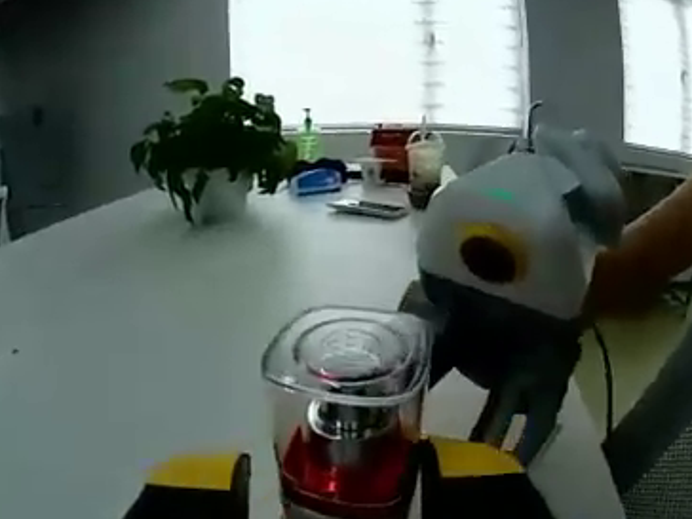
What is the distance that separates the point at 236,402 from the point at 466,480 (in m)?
0.265

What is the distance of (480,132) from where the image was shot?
2174 mm

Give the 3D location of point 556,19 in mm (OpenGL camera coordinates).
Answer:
(1235, 1384, -1802)

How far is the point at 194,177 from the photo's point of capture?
2.642ft

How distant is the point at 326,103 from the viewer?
2.273 m

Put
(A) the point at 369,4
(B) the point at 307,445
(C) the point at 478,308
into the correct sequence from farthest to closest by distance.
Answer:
(A) the point at 369,4, (C) the point at 478,308, (B) the point at 307,445

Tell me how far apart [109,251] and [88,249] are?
0.210ft

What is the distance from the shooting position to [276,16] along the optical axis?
2113 mm

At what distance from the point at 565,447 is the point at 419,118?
2239 mm

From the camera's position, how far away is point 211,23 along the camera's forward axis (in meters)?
2.103

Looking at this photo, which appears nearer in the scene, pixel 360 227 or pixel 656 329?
pixel 360 227

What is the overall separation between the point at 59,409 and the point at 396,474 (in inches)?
13.08

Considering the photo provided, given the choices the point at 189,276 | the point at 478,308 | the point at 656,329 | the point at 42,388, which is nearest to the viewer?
the point at 478,308

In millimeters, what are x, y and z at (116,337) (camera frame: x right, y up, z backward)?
(-259, -89, -398)

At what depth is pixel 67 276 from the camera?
0.565m

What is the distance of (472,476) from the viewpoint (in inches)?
3.27

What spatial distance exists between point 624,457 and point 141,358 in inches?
17.23

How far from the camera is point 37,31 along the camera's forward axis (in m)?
2.147

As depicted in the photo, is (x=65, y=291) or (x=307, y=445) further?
(x=65, y=291)

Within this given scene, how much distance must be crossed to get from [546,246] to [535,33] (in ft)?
7.834

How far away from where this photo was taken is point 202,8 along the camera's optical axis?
2.070 meters

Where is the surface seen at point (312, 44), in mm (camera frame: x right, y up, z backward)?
(-189, 1281, -2156)

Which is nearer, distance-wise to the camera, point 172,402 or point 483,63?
point 172,402
